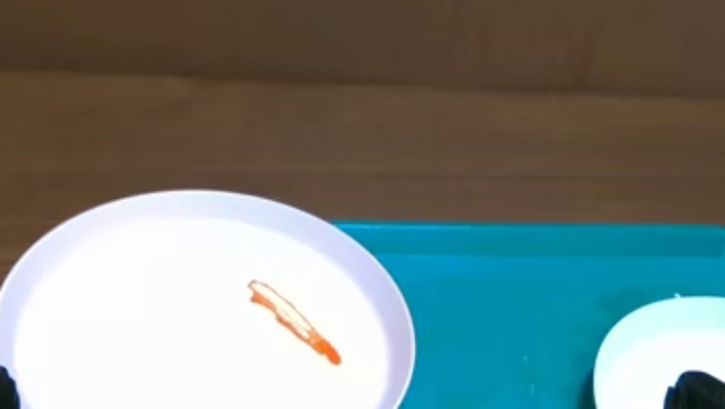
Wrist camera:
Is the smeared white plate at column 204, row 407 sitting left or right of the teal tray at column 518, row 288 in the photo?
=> left
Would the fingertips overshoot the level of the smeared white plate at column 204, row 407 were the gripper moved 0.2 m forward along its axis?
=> yes
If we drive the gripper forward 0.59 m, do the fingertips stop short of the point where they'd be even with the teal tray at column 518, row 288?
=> no
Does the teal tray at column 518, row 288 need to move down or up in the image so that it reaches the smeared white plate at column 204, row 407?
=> down
